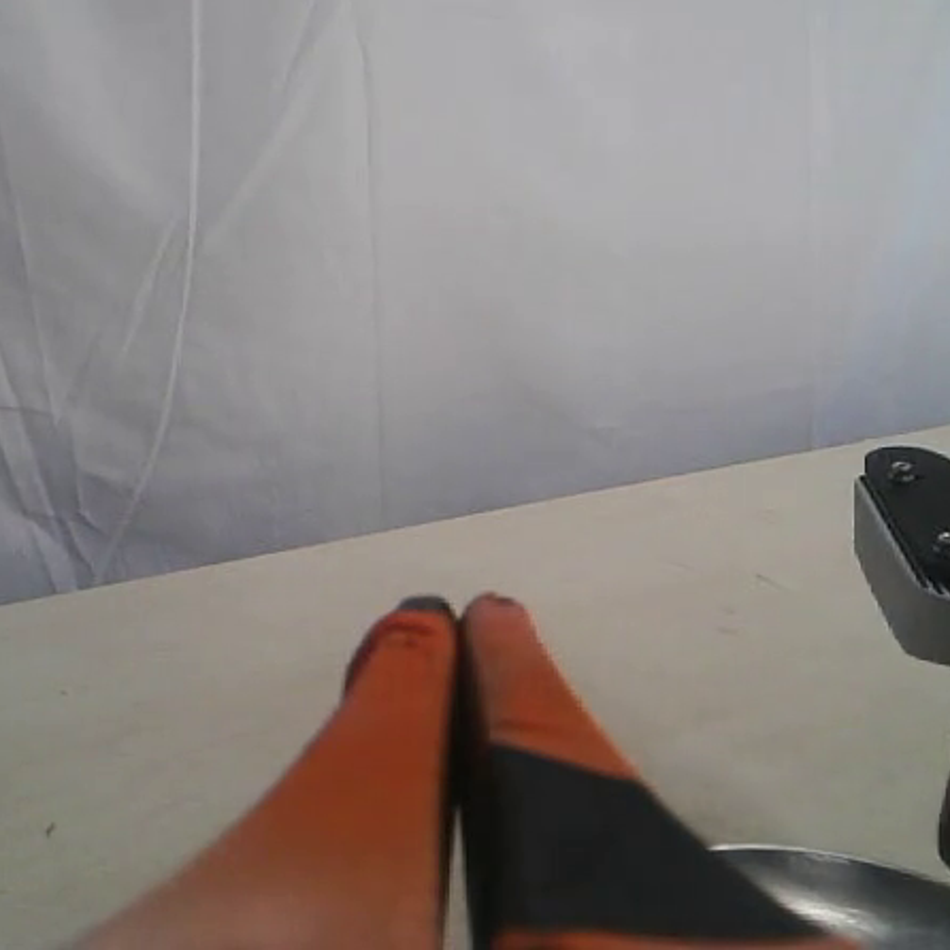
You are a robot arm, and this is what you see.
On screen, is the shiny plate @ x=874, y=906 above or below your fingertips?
Below
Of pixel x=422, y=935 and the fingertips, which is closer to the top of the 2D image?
The fingertips
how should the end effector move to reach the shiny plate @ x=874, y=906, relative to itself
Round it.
Right: 17cm, down: 27cm and forward: 23cm
